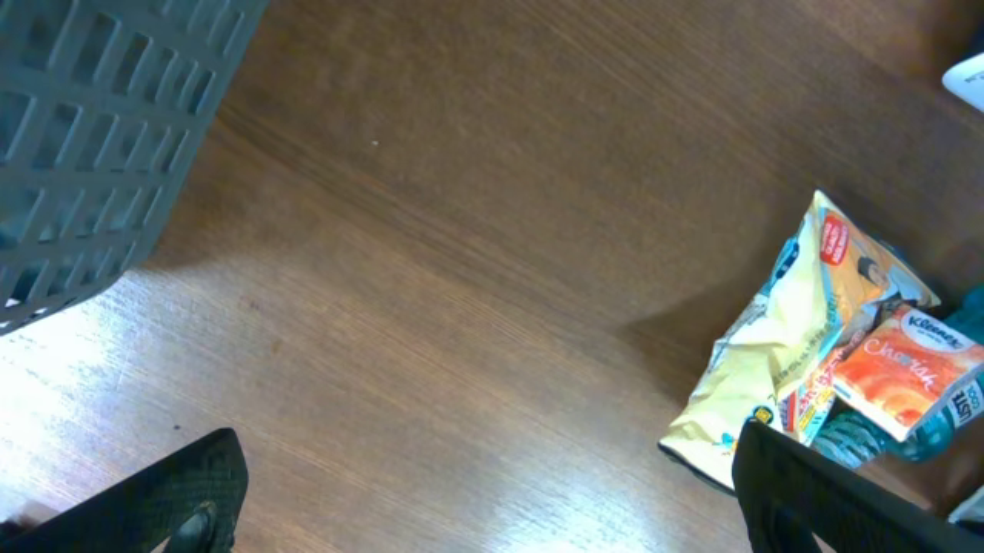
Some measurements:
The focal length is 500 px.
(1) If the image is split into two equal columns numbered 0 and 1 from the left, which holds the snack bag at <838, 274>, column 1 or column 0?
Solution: Column 1.
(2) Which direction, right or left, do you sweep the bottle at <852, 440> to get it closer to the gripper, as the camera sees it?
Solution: Left.
